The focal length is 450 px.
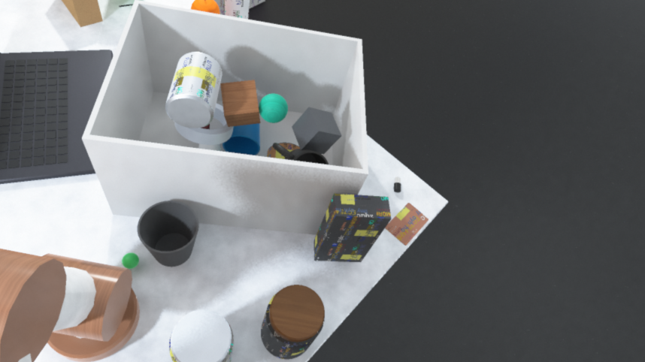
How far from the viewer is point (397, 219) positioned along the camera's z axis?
899 mm

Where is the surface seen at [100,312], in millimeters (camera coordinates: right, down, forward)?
(-278, 165, 565)

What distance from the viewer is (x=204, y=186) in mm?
708

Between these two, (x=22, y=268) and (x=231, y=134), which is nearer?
(x=22, y=268)

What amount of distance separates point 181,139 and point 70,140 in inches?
7.73

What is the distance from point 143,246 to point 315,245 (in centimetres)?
29.7

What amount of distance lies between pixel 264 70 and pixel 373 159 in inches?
11.54

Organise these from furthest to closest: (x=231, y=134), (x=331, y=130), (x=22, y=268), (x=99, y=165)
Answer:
(x=231, y=134)
(x=331, y=130)
(x=99, y=165)
(x=22, y=268)

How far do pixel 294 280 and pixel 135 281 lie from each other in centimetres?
26.1

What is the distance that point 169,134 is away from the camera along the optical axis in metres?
0.898

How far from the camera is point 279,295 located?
647 millimetres

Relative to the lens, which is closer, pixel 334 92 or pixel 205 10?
pixel 334 92

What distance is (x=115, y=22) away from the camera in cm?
103.4

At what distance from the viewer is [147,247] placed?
0.679 meters

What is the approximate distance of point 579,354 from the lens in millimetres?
1642

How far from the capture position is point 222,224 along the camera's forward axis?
815 millimetres

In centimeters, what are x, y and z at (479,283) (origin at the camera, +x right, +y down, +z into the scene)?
(60.3, 39.3, 171.8)

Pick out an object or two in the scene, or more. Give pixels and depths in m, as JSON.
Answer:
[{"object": "card", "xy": [407, 224], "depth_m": 0.898}, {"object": "block", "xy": [240, 103], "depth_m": 0.768}, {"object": "jar", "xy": [292, 321], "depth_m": 0.631}]
